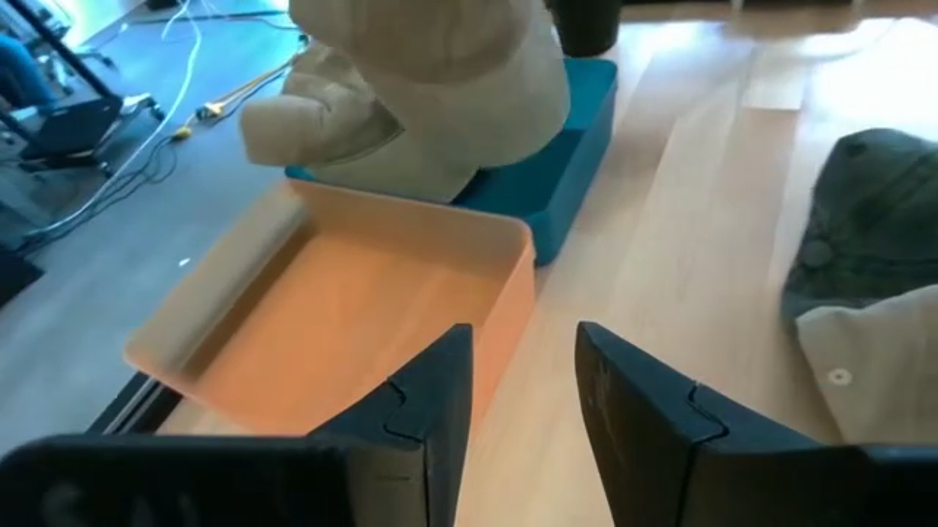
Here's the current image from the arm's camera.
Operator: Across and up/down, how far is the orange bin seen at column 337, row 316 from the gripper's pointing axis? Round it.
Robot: Move 12 centimetres left and 11 centimetres down.
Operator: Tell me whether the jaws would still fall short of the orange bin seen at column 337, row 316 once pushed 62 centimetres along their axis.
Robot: No.
